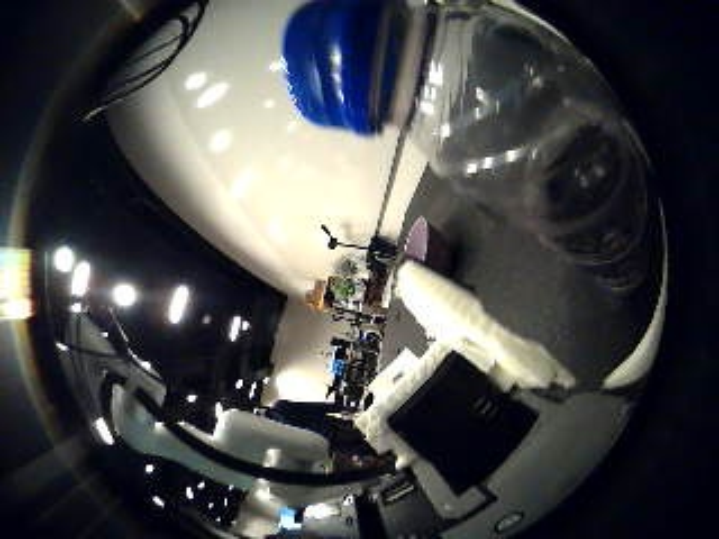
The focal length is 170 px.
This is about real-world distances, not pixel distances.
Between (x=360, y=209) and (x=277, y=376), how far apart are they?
6.904 m

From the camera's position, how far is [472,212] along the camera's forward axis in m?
0.268

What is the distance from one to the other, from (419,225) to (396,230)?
90.4cm

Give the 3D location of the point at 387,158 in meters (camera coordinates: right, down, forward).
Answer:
(0.151, -0.524, 0.742)

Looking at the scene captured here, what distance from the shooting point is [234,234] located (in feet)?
6.883

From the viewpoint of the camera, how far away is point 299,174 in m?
0.952

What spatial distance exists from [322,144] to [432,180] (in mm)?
561

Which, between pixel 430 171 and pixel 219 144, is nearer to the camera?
pixel 430 171

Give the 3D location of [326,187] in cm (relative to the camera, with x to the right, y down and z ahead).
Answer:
(-18.6, -49.9, 102.2)

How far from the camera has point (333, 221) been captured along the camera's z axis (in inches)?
52.83

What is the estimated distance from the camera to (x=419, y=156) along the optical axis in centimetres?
67.4

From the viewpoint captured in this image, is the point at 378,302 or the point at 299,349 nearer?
the point at 378,302

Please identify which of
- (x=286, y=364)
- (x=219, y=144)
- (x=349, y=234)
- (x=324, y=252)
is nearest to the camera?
(x=219, y=144)

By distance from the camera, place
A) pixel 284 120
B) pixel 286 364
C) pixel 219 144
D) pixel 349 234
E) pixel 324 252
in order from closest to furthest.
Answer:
1. pixel 284 120
2. pixel 219 144
3. pixel 349 234
4. pixel 324 252
5. pixel 286 364

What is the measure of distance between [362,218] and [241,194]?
3.501 feet

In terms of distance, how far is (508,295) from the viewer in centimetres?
15.4

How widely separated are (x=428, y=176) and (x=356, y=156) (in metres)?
0.368

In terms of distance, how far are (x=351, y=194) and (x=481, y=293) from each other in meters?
0.980

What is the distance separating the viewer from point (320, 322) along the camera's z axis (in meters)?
6.124

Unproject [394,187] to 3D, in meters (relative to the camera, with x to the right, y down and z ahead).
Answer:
(0.212, -0.442, 0.901)

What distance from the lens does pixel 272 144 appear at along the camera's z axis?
2.514 feet

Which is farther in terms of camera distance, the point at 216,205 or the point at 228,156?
the point at 216,205

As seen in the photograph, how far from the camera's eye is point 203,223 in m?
2.012
